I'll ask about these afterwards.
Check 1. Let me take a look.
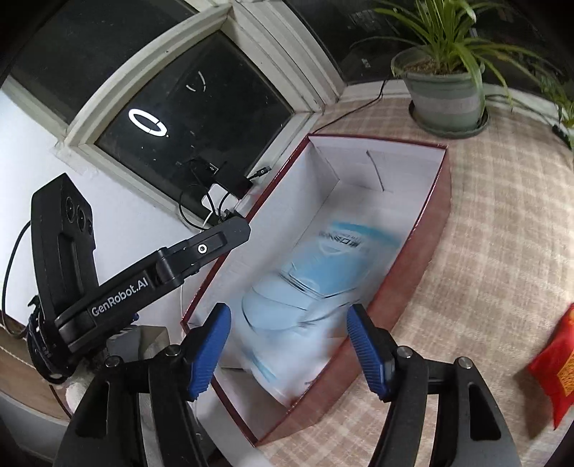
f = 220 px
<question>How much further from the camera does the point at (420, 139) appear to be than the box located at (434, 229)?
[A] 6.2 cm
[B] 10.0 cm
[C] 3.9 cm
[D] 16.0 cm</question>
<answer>[B] 10.0 cm</answer>
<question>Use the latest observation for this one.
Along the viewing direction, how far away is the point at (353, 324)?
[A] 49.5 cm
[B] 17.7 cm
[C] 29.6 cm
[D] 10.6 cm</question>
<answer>[D] 10.6 cm</answer>
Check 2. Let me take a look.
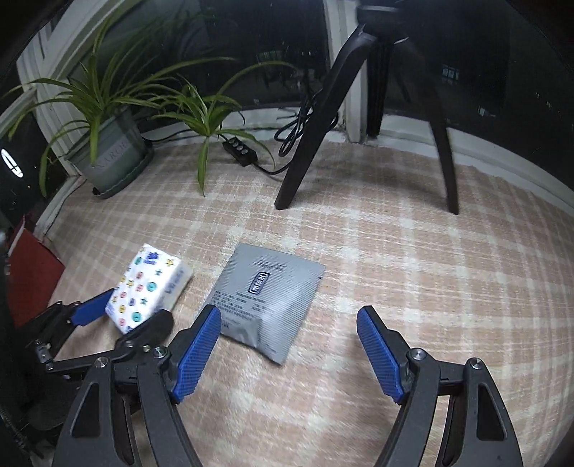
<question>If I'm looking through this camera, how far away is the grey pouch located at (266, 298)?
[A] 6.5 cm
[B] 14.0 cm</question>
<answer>[B] 14.0 cm</answer>
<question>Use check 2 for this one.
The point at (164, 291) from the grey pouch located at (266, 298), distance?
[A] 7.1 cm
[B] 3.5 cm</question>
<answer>[A] 7.1 cm</answer>
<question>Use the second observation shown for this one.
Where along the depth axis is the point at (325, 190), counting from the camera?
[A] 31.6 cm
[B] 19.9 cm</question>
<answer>[B] 19.9 cm</answer>
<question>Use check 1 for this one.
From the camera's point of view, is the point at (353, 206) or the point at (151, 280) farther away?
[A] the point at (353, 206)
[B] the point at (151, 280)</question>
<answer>[A] the point at (353, 206)</answer>
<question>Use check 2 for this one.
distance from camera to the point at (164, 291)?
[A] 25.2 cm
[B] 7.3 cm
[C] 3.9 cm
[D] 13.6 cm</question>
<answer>[D] 13.6 cm</answer>
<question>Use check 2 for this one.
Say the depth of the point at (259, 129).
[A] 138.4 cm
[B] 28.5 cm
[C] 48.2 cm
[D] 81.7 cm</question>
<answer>[B] 28.5 cm</answer>
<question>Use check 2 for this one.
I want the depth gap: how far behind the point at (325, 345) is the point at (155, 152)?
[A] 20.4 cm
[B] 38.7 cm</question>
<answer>[A] 20.4 cm</answer>
